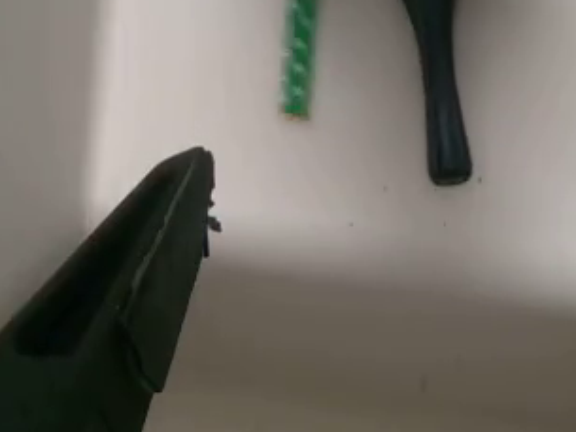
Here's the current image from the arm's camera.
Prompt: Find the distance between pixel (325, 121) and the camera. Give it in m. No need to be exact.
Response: The distance from the camera to pixel (325, 121) is 0.32 meters.

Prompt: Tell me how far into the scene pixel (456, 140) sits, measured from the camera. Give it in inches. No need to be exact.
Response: The distance between the lens and pixel (456, 140) is 12 inches.

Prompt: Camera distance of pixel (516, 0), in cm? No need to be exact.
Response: Along the camera's viewing axis, pixel (516, 0) is 28 centimeters out.

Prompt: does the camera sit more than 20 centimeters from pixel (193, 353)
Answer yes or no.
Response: yes

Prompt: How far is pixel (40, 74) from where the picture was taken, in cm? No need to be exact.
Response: Pixel (40, 74) appears at a camera distance of 30 centimeters.

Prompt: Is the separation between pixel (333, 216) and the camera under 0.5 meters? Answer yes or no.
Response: yes

